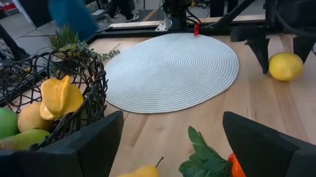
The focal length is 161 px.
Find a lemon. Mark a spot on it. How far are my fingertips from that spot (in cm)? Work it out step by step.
Where the fingertips would meet: at (173, 117), depth ≈ 11.0 cm
Lemon: at (285, 66), depth ≈ 30.8 cm
Forward = object depth - fingertip depth = 30.8 - 11.0 = 19.8 cm
Right of the fingertips ≈ 23.6 cm
Down from the fingertips ≈ -6.5 cm
Distance = √(forward² + right² + down²) = √(19.8² + 23.6² + (-6.5)²) = 31.5 cm
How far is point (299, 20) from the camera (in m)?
0.28
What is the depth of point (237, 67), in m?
0.39
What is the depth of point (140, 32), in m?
0.64
